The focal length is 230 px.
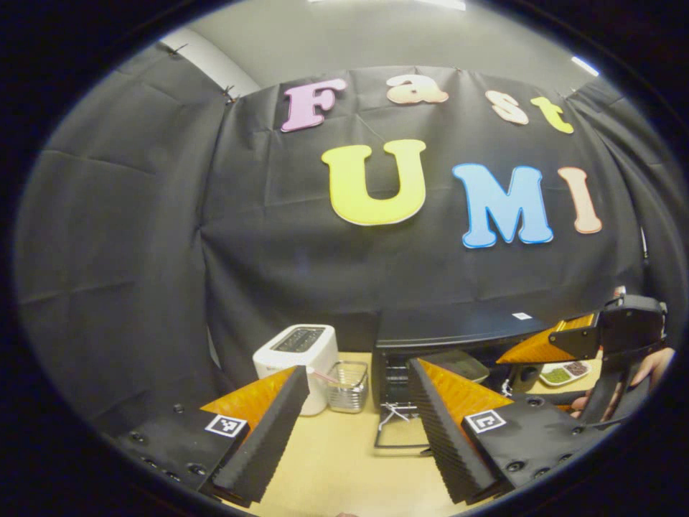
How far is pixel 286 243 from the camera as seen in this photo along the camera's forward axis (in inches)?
29.23

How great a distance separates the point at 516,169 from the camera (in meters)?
0.60

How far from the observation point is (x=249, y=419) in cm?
7.1

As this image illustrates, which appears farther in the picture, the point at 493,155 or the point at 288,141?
the point at 288,141

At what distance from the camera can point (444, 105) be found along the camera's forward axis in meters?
0.66

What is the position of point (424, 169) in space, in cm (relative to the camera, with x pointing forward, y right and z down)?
(67.3, 26.1, -33.4)

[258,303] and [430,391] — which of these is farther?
[258,303]

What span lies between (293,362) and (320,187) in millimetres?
597

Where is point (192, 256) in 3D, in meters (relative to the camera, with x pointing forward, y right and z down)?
(0.703, -0.552, -0.010)

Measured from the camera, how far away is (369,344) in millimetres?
689

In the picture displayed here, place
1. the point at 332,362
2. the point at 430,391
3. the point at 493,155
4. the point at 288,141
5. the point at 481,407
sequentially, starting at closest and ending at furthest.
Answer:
the point at 481,407
the point at 430,391
the point at 332,362
the point at 493,155
the point at 288,141

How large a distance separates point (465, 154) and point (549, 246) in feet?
1.55

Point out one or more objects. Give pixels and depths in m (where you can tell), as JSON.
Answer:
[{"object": "oven", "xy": [444, 345], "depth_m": 0.330}, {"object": "toaster", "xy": [297, 355], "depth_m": 0.402}, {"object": "wooden table", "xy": [351, 466]}]

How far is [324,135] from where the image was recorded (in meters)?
0.73

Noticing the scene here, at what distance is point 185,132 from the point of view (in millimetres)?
644

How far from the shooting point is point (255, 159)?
2.556ft

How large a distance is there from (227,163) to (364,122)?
0.58 meters

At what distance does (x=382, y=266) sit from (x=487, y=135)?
71.1 centimetres
